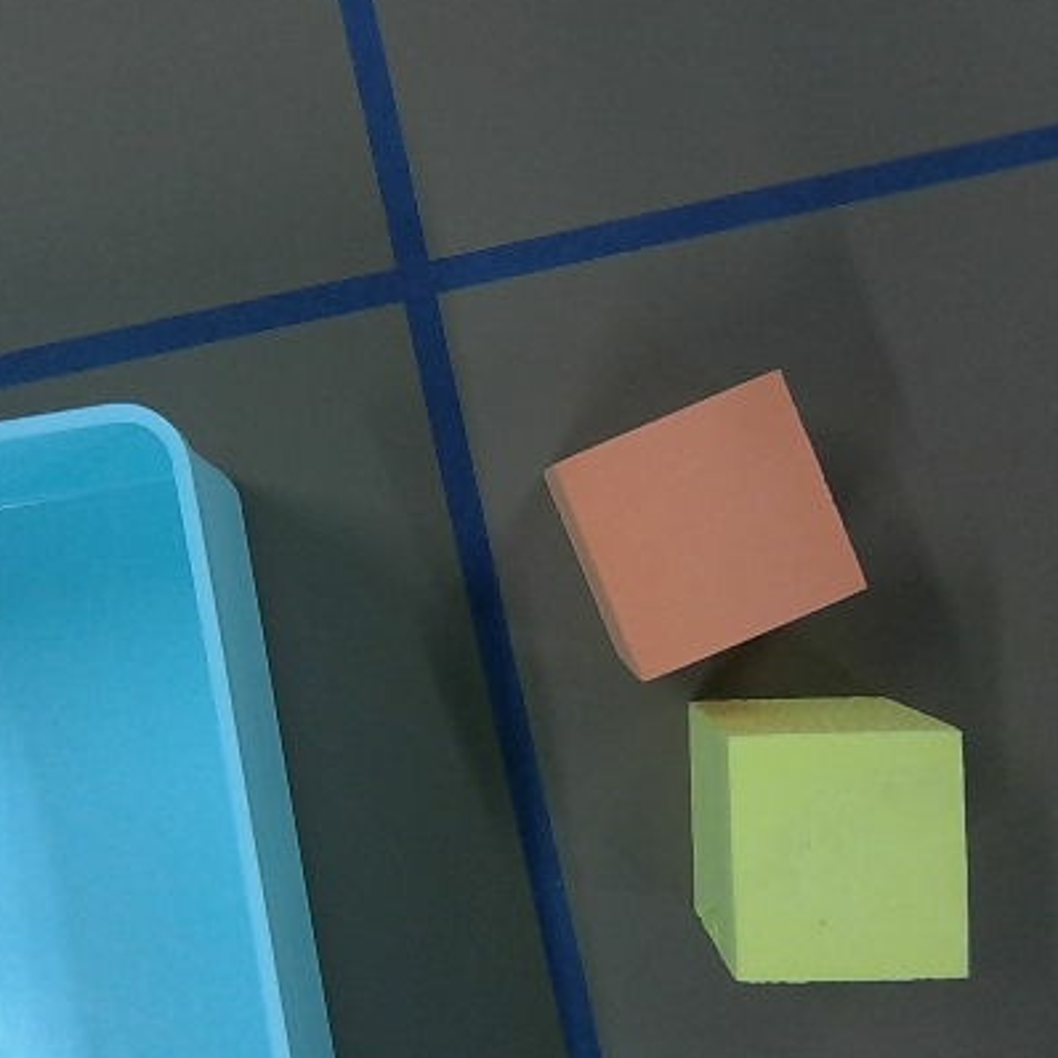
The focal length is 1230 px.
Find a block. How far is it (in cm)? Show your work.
Position in the image: (828, 812)
Endpoints: (694, 843), (963, 836)
Span in pixels = √((963 - 694)² + (843 - 836)²) = 269 px
Actual span ≈ 7.4 cm
Depth = focal length × actual span / span in pixels = 1230 × 7.4 / 269 = 33.8 cm
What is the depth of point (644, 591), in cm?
31.7
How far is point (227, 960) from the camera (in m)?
0.379
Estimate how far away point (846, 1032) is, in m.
0.380
